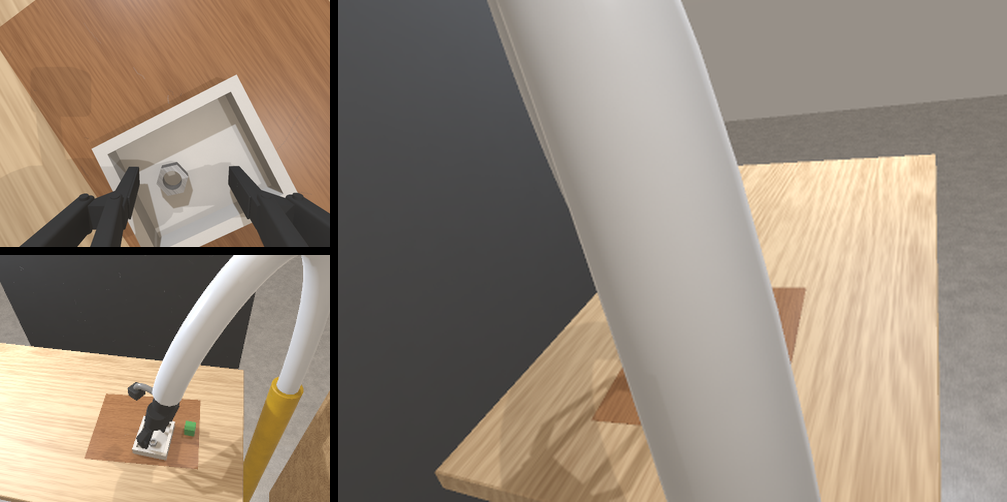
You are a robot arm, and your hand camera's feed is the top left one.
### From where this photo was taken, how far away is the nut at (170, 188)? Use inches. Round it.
6 inches

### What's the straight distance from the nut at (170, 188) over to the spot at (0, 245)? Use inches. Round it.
6 inches

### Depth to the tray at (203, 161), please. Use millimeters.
156 millimeters

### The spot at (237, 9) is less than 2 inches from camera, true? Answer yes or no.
no

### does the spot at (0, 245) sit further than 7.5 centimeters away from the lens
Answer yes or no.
yes

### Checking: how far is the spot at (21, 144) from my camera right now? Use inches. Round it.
7 inches

